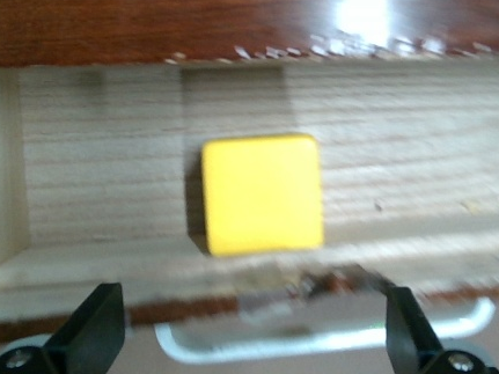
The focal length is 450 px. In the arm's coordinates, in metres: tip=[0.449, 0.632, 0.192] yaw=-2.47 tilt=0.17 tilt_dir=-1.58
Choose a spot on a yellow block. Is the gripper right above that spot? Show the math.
Yellow block: pixel (261, 180)
Where the gripper would land: (256, 281)
Gap right in the image ≈ 0.003 m
Gap up in the image ≈ 0.041 m
Image right, in the arm's axes = (cos(yaw), sin(yaw)) = (cos(-2.47), sin(-2.47)) = (-0.783, -0.622)
Image up, in the arm's axes = (-sin(yaw), cos(yaw)) = (0.622, -0.783)
Move = gap right × image right + gap up × image up = 0.003 × (-0.783, -0.622) + 0.041 × (0.622, -0.783) = (0.023, -0.034) m
Target = tip + move = (0.449, 0.632) + (0.023, -0.034) = (0.472, 0.598) m
Distance to move = √(0.023² + (-0.034)²) = 0.041 m
Lined up (within 0.02 m)? 0.041 ≥ 0.02, so no
